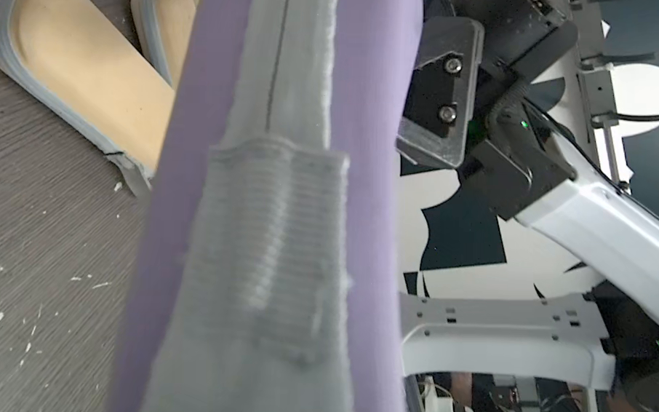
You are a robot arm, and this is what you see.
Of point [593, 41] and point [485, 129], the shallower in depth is point [485, 129].
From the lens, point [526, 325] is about 49.5 cm away.
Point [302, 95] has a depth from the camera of 8.2 cm.
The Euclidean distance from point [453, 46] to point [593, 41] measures 55.9 cm.
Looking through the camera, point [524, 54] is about 31.3 cm away.
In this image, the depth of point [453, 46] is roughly 22.1 cm.
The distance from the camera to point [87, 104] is 29.9 cm.
